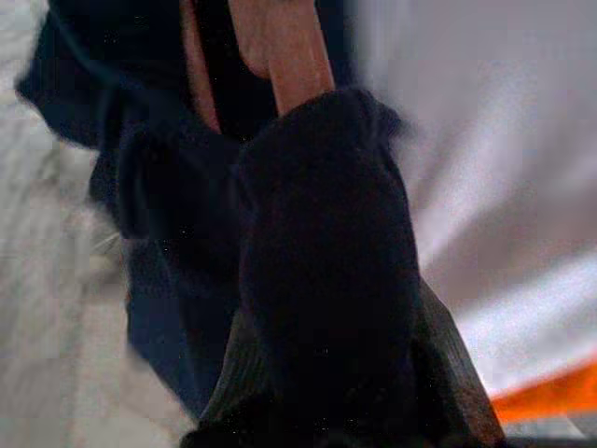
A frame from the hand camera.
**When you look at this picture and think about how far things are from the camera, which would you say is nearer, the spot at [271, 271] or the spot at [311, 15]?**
The spot at [271, 271]

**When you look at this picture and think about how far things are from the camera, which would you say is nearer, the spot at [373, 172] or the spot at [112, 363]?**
The spot at [373, 172]

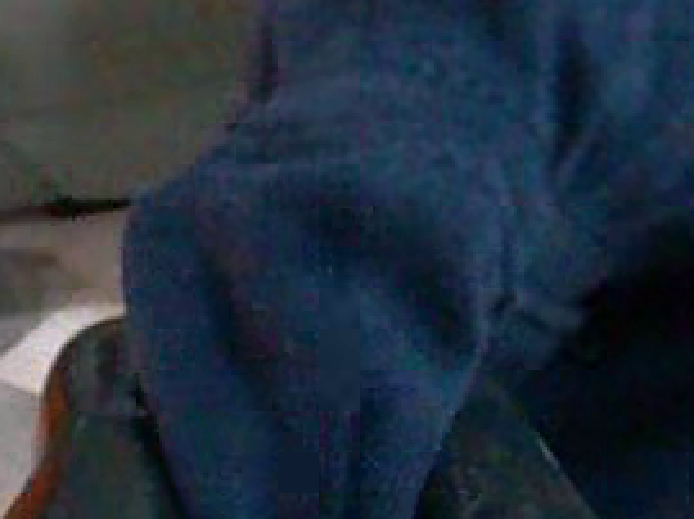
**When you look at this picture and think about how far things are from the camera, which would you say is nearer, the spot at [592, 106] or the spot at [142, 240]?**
The spot at [142, 240]

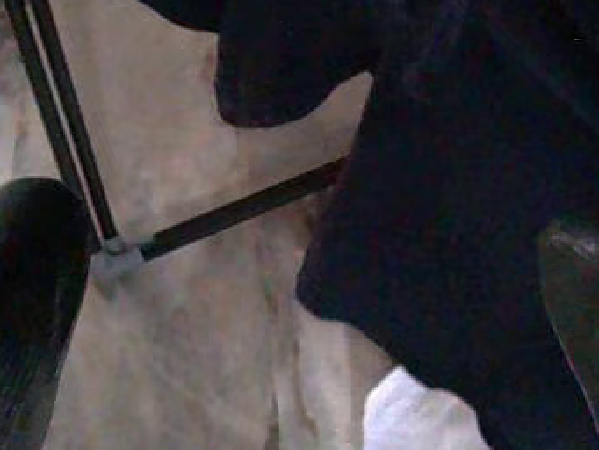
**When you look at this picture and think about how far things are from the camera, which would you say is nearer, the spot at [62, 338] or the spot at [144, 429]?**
The spot at [62, 338]

